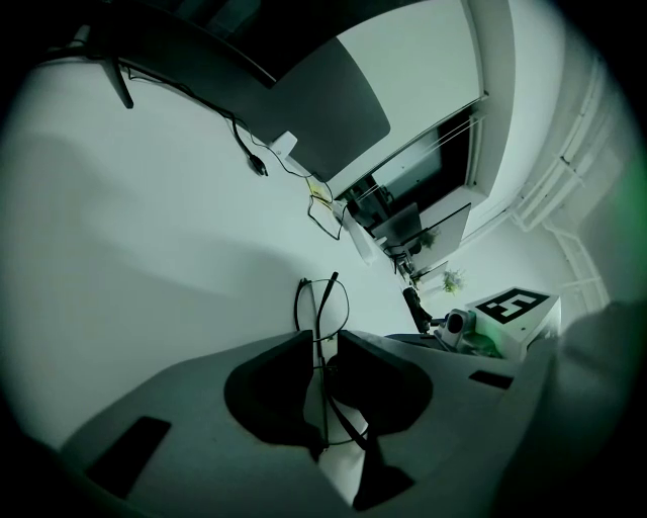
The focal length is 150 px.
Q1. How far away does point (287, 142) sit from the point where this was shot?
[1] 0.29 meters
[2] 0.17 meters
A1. 1

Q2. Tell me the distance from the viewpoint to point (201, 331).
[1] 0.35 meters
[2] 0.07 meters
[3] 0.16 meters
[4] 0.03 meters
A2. 2

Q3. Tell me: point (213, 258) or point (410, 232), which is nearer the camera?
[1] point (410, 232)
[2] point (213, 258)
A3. 2

